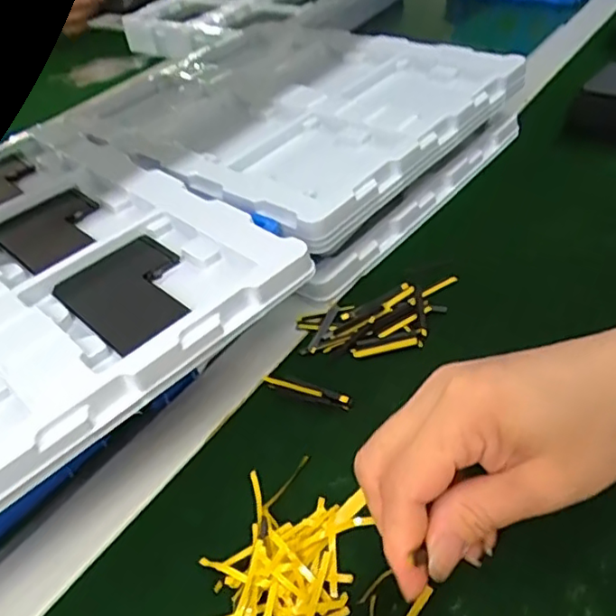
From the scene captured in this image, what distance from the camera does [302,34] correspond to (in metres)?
0.65

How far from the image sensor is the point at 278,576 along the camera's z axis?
0.844ft

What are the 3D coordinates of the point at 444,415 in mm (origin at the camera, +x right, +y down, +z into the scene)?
(48, 38, 205)

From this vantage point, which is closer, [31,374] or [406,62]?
[31,374]

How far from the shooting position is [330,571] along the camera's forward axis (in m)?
0.27

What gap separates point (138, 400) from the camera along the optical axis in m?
0.27

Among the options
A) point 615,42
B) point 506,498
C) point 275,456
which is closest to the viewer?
point 506,498

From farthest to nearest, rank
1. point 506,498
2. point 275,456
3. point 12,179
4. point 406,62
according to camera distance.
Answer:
point 406,62, point 12,179, point 275,456, point 506,498

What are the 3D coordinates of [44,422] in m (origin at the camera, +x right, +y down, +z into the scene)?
(-0.113, 0.049, 0.253)

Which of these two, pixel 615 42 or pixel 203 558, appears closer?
pixel 203 558

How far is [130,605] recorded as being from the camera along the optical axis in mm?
271

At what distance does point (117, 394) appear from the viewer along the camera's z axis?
0.881 ft

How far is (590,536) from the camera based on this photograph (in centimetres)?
25.7

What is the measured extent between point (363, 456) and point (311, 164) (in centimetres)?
26.5

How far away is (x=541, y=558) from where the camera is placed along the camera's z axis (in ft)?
0.84

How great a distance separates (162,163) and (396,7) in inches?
30.18

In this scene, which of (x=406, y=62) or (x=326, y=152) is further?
(x=406, y=62)

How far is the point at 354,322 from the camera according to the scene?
380 millimetres

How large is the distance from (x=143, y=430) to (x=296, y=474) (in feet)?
0.32

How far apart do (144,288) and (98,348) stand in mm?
49

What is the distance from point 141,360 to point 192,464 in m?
0.08

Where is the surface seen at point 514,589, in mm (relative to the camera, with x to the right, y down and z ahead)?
(88, 119, 248)

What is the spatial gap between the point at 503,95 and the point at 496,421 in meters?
0.38
